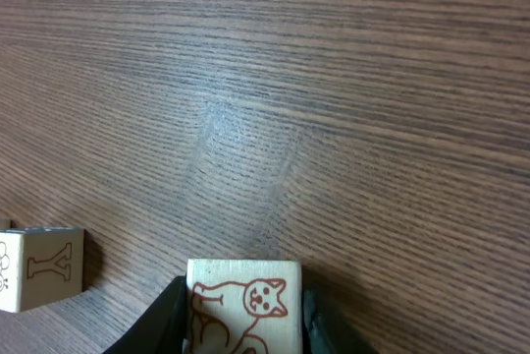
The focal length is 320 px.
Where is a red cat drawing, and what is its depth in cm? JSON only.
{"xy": [234, 304], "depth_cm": 8.5}
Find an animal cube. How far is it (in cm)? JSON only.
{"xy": [28, 261], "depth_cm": 12.4}
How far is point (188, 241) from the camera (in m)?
0.13
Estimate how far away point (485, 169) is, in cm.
9.0
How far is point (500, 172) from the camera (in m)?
0.09
